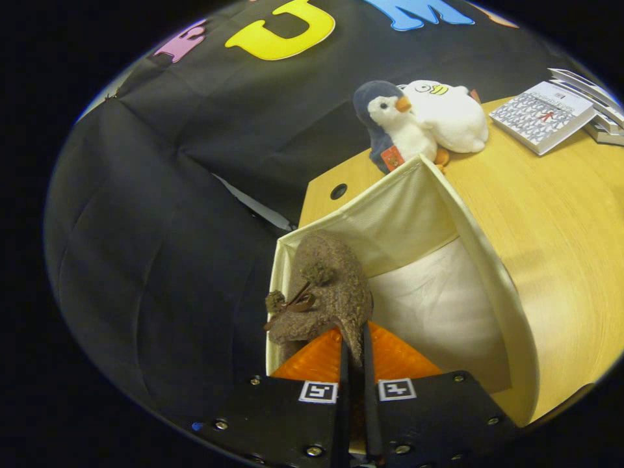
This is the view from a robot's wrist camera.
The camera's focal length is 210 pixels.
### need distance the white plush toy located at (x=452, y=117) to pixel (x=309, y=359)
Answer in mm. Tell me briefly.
Straight line: 402 mm.

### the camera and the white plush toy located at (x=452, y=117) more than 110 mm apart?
yes

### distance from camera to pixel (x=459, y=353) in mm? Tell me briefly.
Roughly 172 mm.

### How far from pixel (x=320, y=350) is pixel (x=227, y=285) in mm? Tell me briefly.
I'd say 689 mm.

